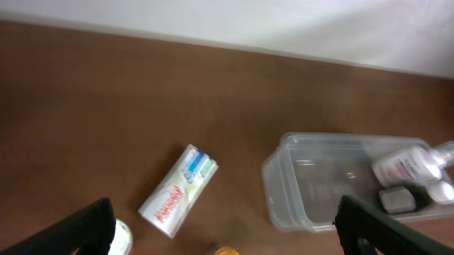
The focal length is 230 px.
From the camera's perspective, if the gripper moves sideways to knock the white cap near (440,190) aside, is the gripper side farthest from the white cap near (440,190) its right or left?
[A] left
[B] right
A
Taking max over x of the image's centre point and the container near (317,169), which would be picked, the object or the centre?
[A] the object
[B] the centre
A
